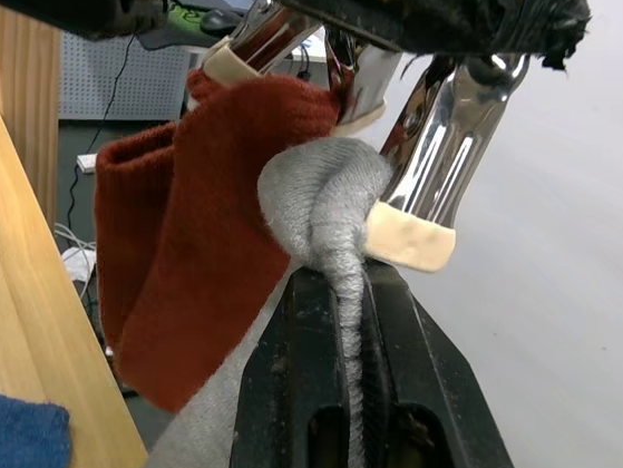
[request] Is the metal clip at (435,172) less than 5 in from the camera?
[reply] yes
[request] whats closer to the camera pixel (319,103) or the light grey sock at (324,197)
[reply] light grey sock at (324,197)
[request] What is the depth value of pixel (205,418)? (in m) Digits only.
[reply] 0.083
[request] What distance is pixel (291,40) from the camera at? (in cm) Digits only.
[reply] 13.2
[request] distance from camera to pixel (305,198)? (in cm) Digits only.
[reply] 8.4
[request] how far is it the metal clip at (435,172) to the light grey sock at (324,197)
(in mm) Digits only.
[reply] 24
